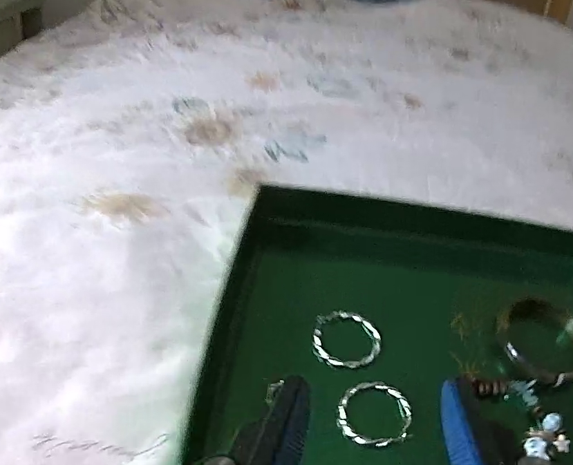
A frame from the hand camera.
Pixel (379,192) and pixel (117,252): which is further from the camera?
It would be pixel (379,192).
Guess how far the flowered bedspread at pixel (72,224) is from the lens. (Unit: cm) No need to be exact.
Roughly 33 cm from the viewpoint.
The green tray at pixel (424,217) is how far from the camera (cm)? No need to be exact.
Roughly 31 cm from the viewpoint.
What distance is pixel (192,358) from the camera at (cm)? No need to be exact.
Roughly 23 cm.
